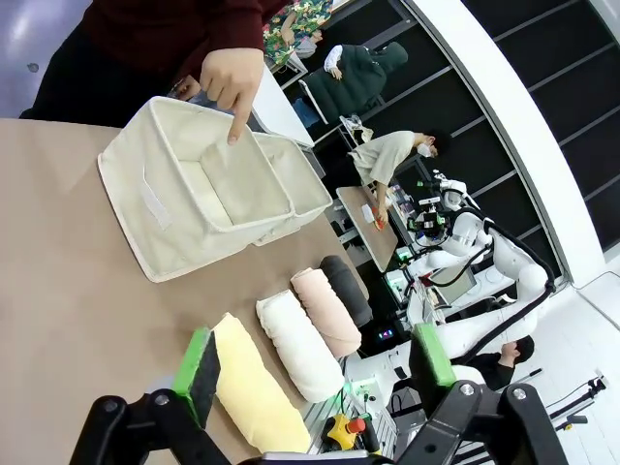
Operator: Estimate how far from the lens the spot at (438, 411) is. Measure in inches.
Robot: around 3.4 in
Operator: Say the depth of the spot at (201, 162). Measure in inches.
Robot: around 26.9 in
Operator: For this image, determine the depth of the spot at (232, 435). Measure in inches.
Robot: around 16.7 in
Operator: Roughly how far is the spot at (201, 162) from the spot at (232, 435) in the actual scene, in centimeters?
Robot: around 51.3 cm
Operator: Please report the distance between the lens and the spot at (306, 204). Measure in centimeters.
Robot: around 95.6 cm
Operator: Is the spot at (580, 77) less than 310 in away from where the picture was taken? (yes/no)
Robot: yes
